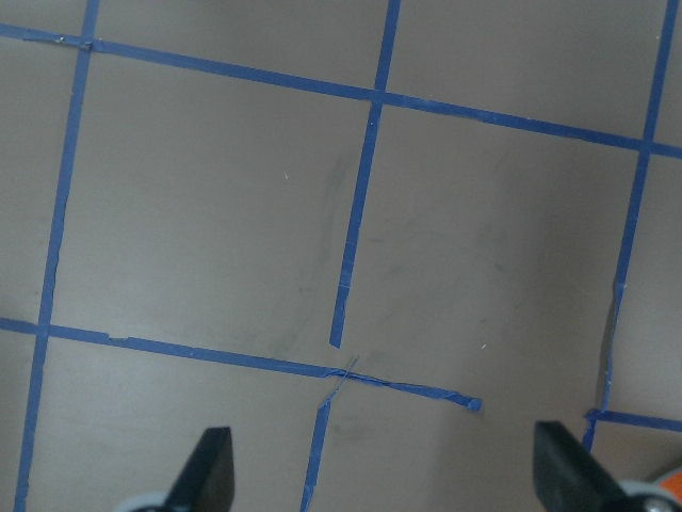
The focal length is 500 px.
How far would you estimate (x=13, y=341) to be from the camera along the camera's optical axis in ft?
1.357

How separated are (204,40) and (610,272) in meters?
0.397

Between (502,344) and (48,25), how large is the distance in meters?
0.462

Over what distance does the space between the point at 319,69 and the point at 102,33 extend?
0.582 ft

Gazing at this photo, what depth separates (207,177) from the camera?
1.350 feet

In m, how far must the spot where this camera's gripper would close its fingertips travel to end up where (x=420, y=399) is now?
0.285

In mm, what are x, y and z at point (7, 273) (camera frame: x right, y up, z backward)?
(-278, -13, -410)

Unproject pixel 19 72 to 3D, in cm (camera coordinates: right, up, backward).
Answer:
(-26.2, 15.1, -39.9)

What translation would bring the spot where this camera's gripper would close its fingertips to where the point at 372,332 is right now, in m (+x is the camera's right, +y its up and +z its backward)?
(0.014, -0.006, -0.266)

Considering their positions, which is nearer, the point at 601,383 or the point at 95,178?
the point at 95,178

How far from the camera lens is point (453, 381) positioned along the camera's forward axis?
43.2 cm

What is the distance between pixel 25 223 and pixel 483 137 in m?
0.389

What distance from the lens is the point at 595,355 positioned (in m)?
0.436

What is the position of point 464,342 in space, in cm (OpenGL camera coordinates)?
(10.6, -7.4, -43.1)

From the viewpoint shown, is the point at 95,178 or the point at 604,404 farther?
the point at 604,404

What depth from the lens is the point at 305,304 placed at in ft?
1.385

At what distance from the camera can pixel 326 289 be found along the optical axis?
42.2 centimetres

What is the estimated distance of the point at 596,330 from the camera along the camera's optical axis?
435 millimetres

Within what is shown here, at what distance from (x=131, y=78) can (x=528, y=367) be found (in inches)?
16.34

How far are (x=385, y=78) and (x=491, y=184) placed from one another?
0.414 feet

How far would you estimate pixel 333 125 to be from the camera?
413mm

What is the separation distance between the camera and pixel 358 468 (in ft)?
1.424

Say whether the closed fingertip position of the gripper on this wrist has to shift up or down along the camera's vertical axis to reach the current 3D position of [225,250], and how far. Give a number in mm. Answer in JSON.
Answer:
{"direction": "up", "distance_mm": 64}

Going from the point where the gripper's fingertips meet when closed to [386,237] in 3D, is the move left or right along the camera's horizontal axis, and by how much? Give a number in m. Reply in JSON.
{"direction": "right", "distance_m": 0.025}
